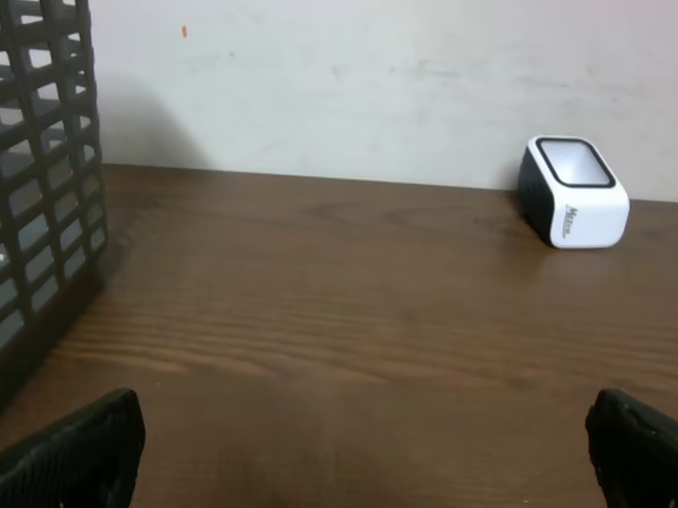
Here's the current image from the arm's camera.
Question: distance left right from fingers to the grey lattice basket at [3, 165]? In m, please.
Answer: 0.187 metres to the left

Question: What's the approach-axis offset to the grey lattice basket from the fingertips? In m, please.
Answer: Around 0.163 metres

Question: Along the gripper frame's vertical axis, how far is the grey lattice basket from where the gripper points? In m, please.
Answer: 0.008 metres up

